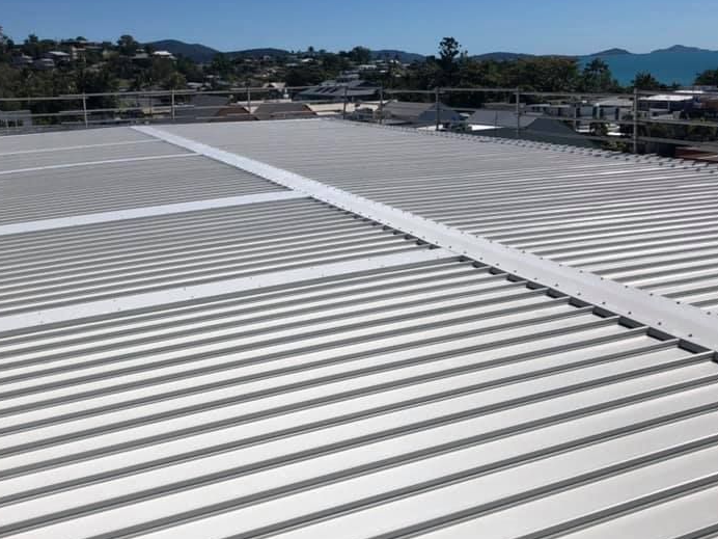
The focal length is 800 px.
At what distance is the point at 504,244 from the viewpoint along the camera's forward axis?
21.2 feet

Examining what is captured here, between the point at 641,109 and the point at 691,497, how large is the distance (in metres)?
11.4

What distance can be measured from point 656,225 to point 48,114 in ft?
50.9

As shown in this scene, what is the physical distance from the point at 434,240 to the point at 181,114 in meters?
19.6

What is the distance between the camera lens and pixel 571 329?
14.7 feet

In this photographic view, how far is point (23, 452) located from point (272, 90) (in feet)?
61.8

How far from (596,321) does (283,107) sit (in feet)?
69.7

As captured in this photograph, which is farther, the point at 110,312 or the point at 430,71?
the point at 430,71

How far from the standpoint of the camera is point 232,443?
3.27 m

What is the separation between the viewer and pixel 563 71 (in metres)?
63.4

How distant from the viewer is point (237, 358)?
417cm

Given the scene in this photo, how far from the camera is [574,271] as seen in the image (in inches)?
220

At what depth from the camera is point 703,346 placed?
13.6 feet

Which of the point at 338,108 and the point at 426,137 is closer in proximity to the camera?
the point at 426,137

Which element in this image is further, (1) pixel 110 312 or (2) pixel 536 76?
(2) pixel 536 76

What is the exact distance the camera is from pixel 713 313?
183 inches

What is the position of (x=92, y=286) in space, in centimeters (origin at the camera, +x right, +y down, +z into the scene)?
(-189, 12, 559)

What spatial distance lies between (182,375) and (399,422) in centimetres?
122

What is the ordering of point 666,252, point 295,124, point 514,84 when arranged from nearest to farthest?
point 666,252 → point 295,124 → point 514,84

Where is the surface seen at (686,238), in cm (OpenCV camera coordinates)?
(266, -25, 657)

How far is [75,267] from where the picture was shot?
616 cm

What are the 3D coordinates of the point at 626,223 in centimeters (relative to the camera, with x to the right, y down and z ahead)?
(240, -41, 723)

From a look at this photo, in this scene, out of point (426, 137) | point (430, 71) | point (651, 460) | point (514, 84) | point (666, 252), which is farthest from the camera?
point (430, 71)
